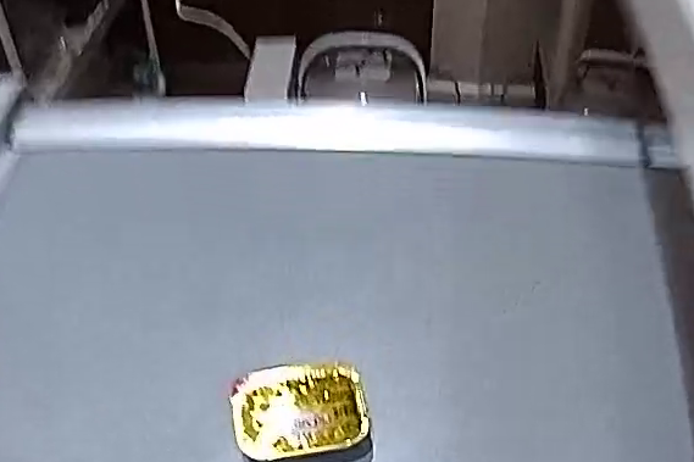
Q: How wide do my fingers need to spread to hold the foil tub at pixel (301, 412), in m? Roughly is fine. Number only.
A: 0.05
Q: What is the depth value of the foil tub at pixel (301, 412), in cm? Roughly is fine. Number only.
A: 27
